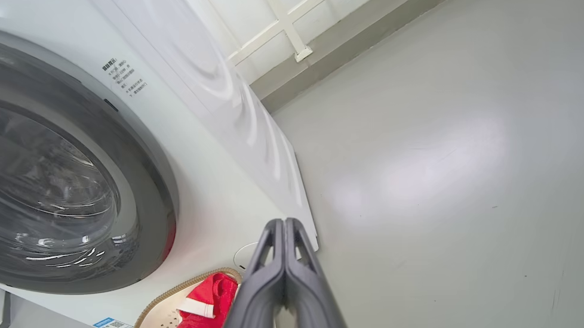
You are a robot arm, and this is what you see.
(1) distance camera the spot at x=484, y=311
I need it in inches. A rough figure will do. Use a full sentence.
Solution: Seen from the camera, the spot at x=484, y=311 lies at a depth of 15 inches.
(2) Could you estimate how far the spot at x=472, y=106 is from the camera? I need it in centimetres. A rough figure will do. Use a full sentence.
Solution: The spot at x=472, y=106 has a depth from the camera of 65 centimetres.
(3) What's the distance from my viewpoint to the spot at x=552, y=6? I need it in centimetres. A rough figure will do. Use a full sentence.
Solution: The z-distance from the camera to the spot at x=552, y=6 is 71 centimetres.
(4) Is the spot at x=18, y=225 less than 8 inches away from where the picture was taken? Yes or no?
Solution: no
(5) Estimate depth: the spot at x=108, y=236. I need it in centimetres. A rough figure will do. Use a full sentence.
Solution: The distance between the lens and the spot at x=108, y=236 is 48 centimetres.
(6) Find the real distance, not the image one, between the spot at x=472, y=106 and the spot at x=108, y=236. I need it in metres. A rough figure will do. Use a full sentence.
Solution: The distance separating the spot at x=472, y=106 and the spot at x=108, y=236 is roughly 0.76 metres.
